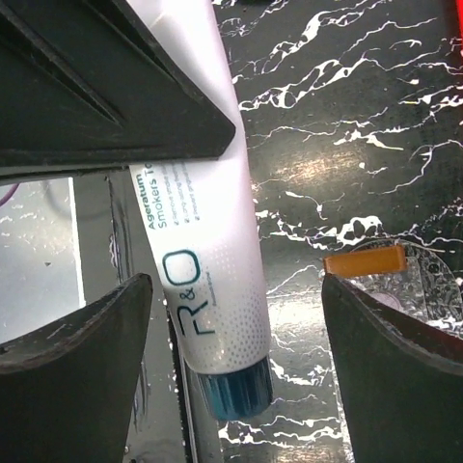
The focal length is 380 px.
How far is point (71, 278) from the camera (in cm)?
49.0
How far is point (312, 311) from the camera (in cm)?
37.6
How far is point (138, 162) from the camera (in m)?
0.105
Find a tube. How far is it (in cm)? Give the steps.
Location: (197, 206)
Edge pixels: (141, 215), (251, 200)
Apparent size = √((251 − 141)² + (215 − 200)²) = 111 px
Actual size ≈ 3.6 cm
Distance = focal length × actual size ÷ apparent size = 380 × 3.6 ÷ 111 = 12.3 cm
